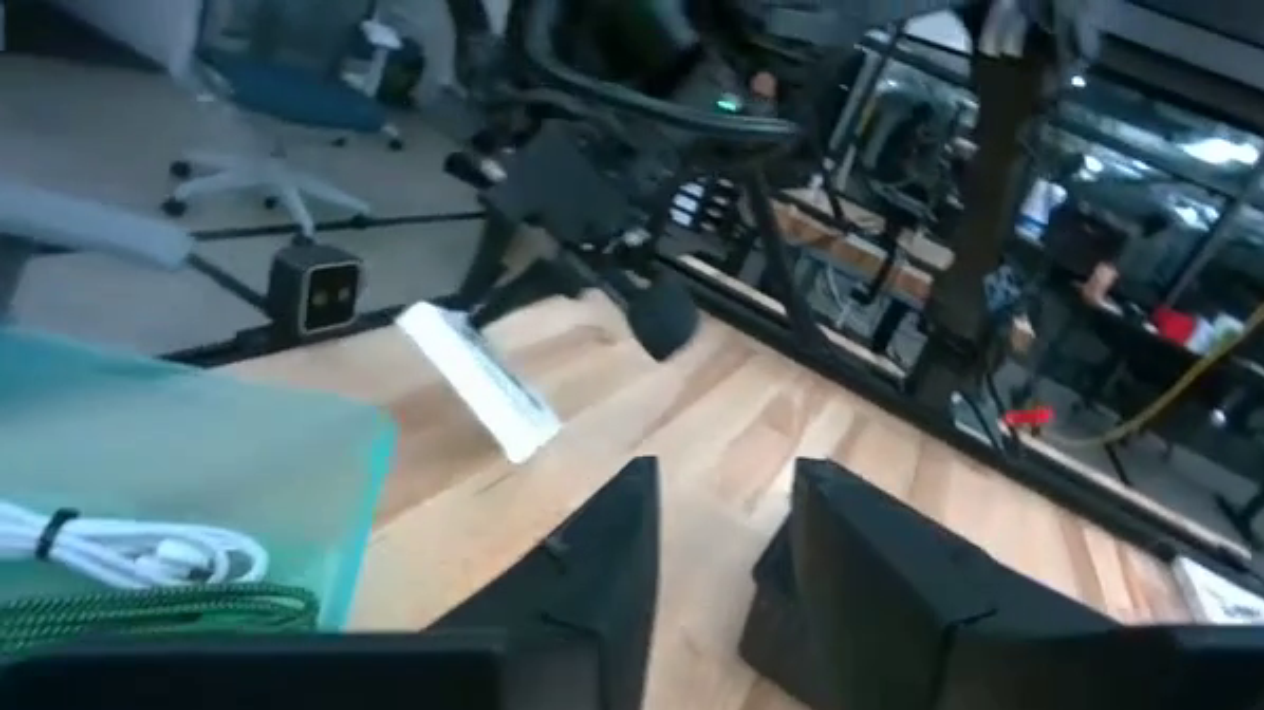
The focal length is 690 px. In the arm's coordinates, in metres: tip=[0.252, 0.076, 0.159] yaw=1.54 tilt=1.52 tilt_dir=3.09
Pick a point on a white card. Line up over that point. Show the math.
White card: pixel (504, 402)
Where the gripper would land: below the image
Offset right in the image ≈ -0.057 m
Offset up in the image ≈ 0.189 m
Image right, in the arm's axes = (cos(yaw), sin(yaw)) = (cos(1.54), sin(1.54)) = (0.031, 1.000)
Image up, in the arm's axes = (-sin(yaw), cos(yaw)) = (-1.000, 0.031)
Move = offset right × image right + offset up × image up = -0.057 × (0.031, 1.000) + 0.189 × (-1.000, 0.031) = (-0.191, -0.051) m
New position = tip + move = (0.252, 0.076) + (-0.191, -0.051) = (0.061, 0.025) m
Length of the move = √((-0.191)² + (-0.051)²) = 0.198 m
Already lined up (within 0.02 m)? 0.198 ≥ 0.02, so no
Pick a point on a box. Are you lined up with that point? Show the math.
Box: pixel (142, 440)
Where the gripper would land: below the image
Offset right in the image ≈ -0.181 m
Offset up in the image ≈ 0.139 m
Image right, in the arm's axes = (cos(yaw), sin(yaw)) = (cos(1.54), sin(1.54)) = (0.031, 1.000)
Image up, in the arm's axes = (-sin(yaw), cos(yaw)) = (-1.000, 0.031)
Move = offset right × image right + offset up × image up = -0.181 × (0.031, 1.000) + 0.139 × (-1.000, 0.031) = (-0.145, -0.177) m
New position = tip + move = (0.252, 0.076) + (-0.145, -0.177) = (0.107, -0.101) m
Length of the move = √((-0.145)² + (-0.177)²) = 0.229 m
Lined up (within 0.02 m)? 0.229 ≥ 0.02, so no
